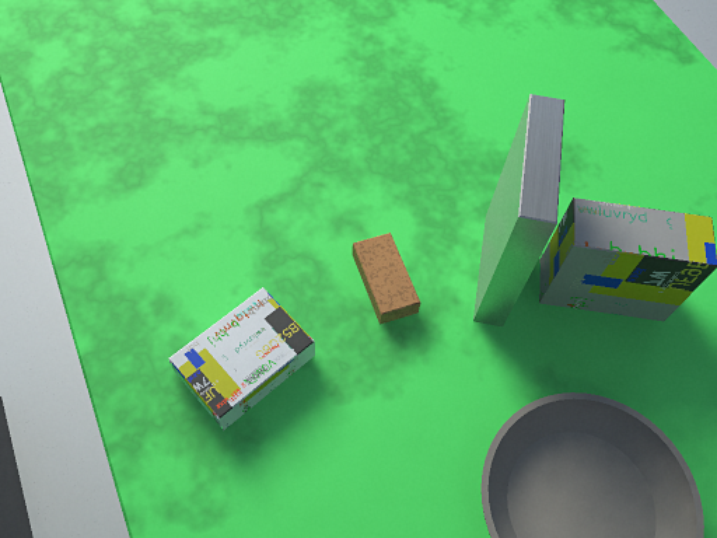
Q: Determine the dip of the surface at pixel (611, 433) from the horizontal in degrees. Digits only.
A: 39
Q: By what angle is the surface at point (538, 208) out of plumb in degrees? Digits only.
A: 90
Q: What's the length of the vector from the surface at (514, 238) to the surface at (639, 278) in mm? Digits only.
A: 111
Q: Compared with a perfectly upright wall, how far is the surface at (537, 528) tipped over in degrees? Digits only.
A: 90
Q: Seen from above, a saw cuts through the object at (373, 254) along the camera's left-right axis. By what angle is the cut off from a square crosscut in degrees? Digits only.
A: 23
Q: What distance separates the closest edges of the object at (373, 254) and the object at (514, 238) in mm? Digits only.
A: 38
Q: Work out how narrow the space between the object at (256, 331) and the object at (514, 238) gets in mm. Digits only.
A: 111
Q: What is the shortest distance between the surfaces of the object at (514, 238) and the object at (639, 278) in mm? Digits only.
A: 22
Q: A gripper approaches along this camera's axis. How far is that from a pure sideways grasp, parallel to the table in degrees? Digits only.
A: 61
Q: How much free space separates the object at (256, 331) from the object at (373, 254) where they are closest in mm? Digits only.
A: 49
